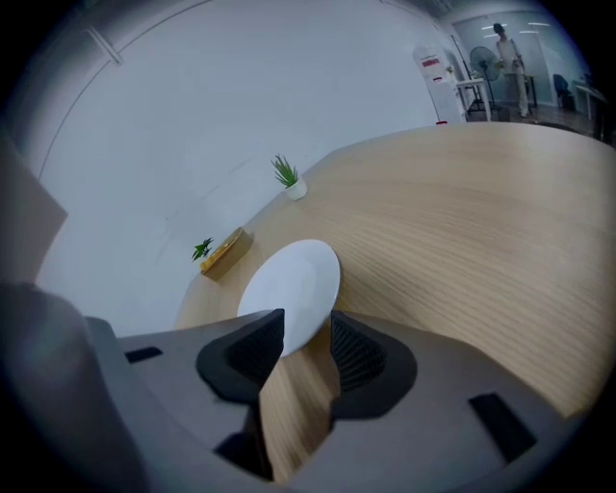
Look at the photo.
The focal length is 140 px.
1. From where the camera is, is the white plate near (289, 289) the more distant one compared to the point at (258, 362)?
Yes
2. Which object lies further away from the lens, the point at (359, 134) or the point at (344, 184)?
point at (359, 134)
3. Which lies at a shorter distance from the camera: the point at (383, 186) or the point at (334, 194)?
point at (383, 186)
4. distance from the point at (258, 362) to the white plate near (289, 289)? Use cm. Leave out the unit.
11
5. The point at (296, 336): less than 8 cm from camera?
No
